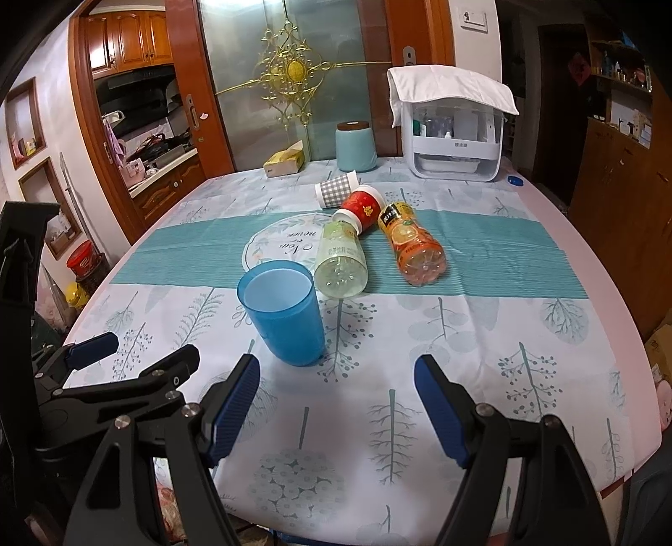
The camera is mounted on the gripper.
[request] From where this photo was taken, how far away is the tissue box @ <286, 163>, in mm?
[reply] I'd estimate 681 mm.
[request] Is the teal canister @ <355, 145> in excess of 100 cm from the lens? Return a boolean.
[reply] False
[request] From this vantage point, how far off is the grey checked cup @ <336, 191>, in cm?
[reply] Looks like 47.2 cm.
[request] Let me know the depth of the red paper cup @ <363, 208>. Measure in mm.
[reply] Roughly 397 mm from the viewpoint.
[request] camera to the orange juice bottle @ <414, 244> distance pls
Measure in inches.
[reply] Looks like 11.8 in.
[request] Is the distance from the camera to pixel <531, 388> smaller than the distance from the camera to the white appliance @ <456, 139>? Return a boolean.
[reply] True
